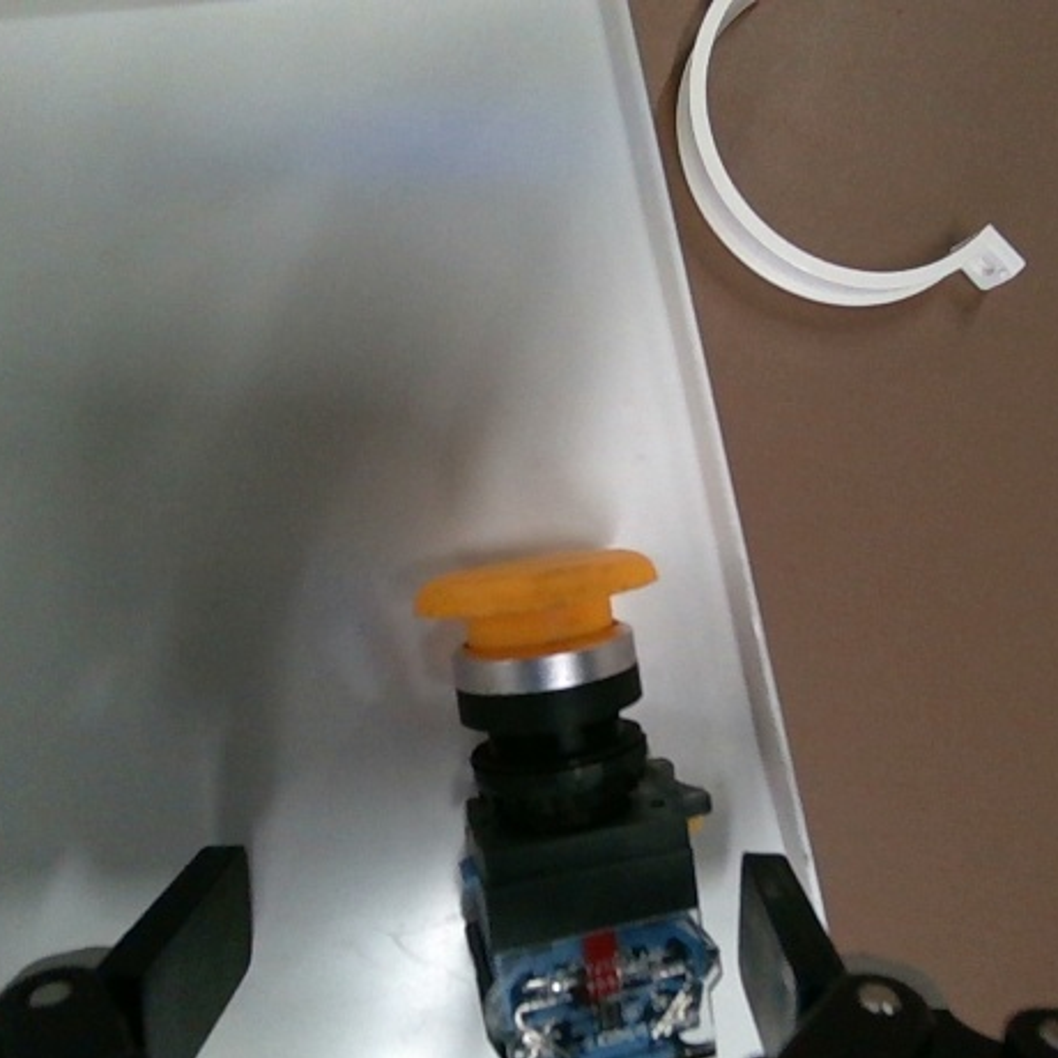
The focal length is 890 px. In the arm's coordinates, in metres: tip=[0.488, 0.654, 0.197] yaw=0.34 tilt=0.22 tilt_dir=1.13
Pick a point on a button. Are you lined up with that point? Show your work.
Button: pixel (562, 808)
Spot straight below the gripper: (503, 879)
Gap right in the picture: about 0.006 m
Gap up in the picture: about 0.019 m
Picture right, in the arm's axes = (cos(yaw), sin(yaw)) = (cos(0.34), sin(0.34)) = (0.943, 0.333)
Picture up, in the arm's axes = (-sin(yaw), cos(yaw)) = (-0.333, 0.943)
Move = gap right * picture right + gap up * picture up = 0.006 * (0.943, 0.333) + 0.019 * (-0.333, 0.943) = (-0.001, 0.020) m
Target = tip + move = (0.488, 0.654) + (-0.001, 0.020) = (0.487, 0.674) m
Length of the move = sqrt((-0.001)^2 + 0.020^2) = 0.02002 m
Lined up (within 0.02 m)? 0.02002 >= 0.02, so no
